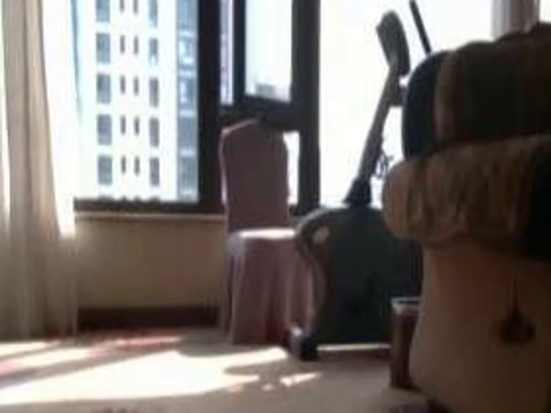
The depth of the point at x=32, y=168 is 12 ft.
The point at x=280, y=40 sits 13 ft from the camera.
Going straight from the point at x=32, y=168 to the point at x=475, y=297 covers 8 ft.
The point at x=475, y=297 sits 6 ft from the camera.
The point at x=144, y=321 appears at a camera distance of 12 ft.
